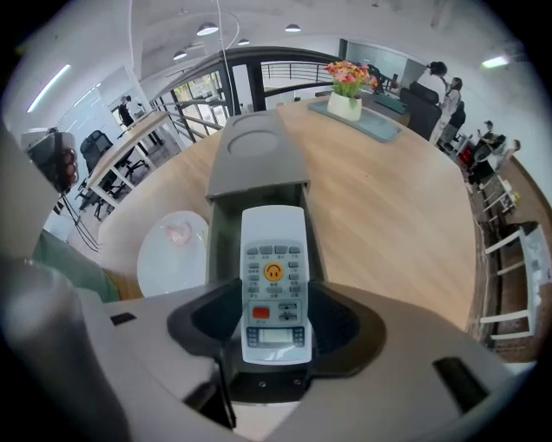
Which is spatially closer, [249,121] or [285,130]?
[285,130]

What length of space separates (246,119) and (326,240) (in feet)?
0.93

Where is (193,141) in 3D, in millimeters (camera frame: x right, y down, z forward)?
(-1101, -1040, 1400)

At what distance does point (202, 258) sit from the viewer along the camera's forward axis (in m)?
0.16

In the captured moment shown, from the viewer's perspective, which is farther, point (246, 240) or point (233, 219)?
point (233, 219)

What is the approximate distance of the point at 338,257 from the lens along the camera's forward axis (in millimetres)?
158

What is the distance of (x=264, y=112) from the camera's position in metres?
0.24

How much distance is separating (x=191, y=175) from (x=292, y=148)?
23.2 cm

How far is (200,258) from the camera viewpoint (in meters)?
0.16

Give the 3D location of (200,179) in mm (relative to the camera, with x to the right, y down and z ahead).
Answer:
(-159, -87, 247)

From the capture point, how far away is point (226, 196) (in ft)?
0.48

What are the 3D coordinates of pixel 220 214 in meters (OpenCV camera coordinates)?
(-0.066, -0.007, 0.150)

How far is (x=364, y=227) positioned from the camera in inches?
6.90

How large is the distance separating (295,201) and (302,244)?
0.273 feet

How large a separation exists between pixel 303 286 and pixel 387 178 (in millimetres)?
292

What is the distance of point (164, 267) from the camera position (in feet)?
0.52

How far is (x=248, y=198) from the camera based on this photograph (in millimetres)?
155

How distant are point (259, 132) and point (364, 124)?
1.329 feet

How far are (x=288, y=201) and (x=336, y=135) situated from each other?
0.29 meters

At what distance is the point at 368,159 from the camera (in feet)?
0.83

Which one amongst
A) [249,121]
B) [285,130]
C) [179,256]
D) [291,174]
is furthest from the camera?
[249,121]

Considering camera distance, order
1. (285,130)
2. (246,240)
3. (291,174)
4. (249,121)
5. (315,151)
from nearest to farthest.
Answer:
(246,240) → (291,174) → (285,130) → (249,121) → (315,151)

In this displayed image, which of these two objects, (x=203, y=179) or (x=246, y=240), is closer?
(x=246, y=240)
